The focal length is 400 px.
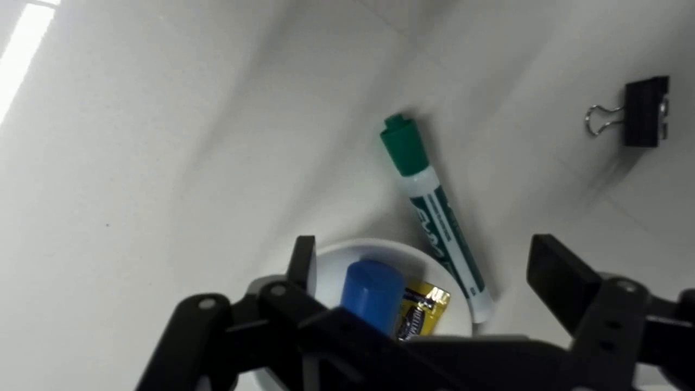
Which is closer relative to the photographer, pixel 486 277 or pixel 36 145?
pixel 36 145

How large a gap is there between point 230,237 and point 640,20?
0.230 m

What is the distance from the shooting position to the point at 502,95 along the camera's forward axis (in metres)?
0.198

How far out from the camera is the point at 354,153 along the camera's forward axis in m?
0.200

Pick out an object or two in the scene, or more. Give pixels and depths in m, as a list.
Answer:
- white plate (332, 277): 0.211 m
- marker (441, 220): 0.198 m

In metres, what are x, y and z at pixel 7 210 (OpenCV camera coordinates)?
(-0.165, 0.006, 0.192)

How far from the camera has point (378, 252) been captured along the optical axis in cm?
20.2

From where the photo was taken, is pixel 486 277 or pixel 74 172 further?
pixel 486 277

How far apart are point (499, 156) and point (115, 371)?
0.243 m

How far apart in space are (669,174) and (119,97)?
286 mm

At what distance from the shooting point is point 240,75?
0.183 m

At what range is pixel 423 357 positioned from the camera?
81 millimetres

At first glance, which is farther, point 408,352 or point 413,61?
point 413,61

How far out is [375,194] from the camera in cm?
20.7

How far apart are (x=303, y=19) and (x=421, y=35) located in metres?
0.054

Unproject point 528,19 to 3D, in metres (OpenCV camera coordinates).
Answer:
(0.084, -0.084, 0.188)

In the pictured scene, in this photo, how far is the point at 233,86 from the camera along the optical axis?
184mm

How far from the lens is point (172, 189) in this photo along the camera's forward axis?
19.7 cm
